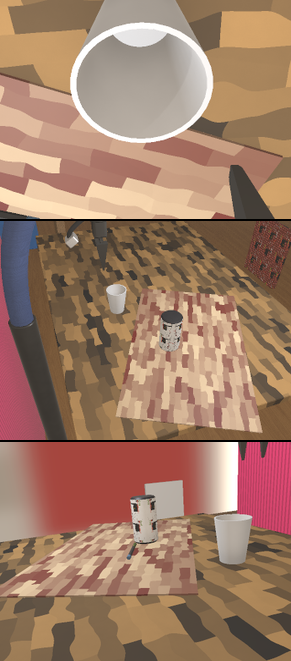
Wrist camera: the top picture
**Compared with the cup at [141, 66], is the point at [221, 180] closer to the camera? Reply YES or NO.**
NO

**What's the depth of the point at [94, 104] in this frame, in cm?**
The point at [94, 104] sits about 24.2 cm away.

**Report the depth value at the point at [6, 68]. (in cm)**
About 31.6 cm from the camera.

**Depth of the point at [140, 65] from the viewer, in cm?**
Depth: 28.9 cm.

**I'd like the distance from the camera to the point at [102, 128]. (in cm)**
23.7 cm or so.

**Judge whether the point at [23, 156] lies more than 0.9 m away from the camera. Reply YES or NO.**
NO

